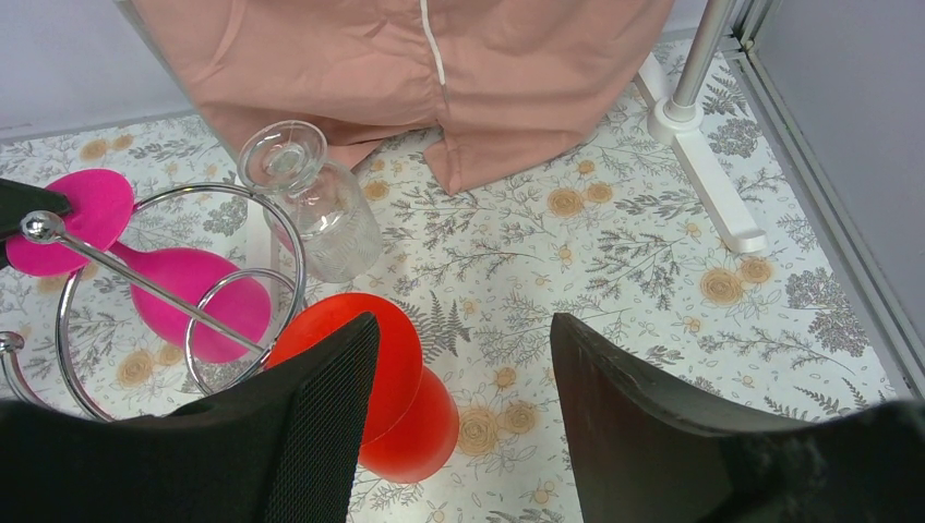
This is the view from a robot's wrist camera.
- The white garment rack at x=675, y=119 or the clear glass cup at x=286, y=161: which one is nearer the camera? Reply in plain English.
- The clear glass cup is closer to the camera.
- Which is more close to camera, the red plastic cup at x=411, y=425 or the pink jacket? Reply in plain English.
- The red plastic cup is nearer.
